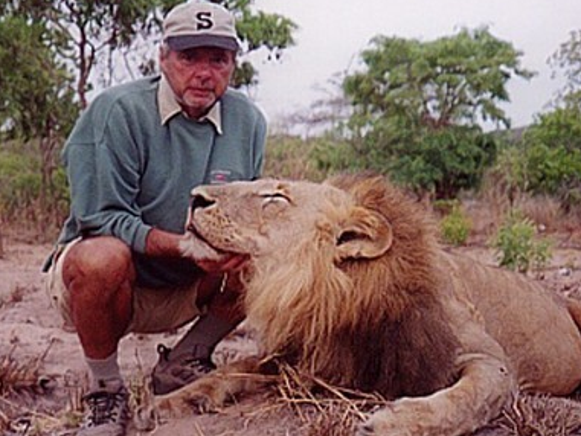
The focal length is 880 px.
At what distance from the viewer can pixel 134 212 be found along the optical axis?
124 inches

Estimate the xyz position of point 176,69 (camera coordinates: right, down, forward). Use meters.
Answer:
(-0.42, -0.55, 3.24)

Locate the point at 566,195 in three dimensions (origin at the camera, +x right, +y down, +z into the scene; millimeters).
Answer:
(4576, -367, 14632)

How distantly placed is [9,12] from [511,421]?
1121 cm

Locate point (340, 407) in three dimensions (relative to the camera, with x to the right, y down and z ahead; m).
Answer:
(0.15, 0.55, 2.54)

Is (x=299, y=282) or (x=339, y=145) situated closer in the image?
(x=299, y=282)

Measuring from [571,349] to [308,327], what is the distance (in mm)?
1371

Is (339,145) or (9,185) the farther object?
(339,145)

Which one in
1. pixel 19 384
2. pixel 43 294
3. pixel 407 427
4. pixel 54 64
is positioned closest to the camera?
pixel 407 427

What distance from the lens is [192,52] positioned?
127 inches

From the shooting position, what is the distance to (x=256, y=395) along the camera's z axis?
2.88 m

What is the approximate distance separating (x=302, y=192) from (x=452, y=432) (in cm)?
84

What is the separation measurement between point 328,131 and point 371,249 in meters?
15.4

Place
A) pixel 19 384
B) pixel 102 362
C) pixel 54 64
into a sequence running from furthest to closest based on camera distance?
pixel 54 64 > pixel 19 384 > pixel 102 362

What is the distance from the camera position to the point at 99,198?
3044mm

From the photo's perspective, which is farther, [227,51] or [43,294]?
[43,294]

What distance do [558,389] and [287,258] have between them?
146cm

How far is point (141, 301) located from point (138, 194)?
0.42 meters

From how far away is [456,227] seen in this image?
10.1 meters

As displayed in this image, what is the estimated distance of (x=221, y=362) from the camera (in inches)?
169

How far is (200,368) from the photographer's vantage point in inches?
136

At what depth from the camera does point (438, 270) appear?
2756mm

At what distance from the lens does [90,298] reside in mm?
2902
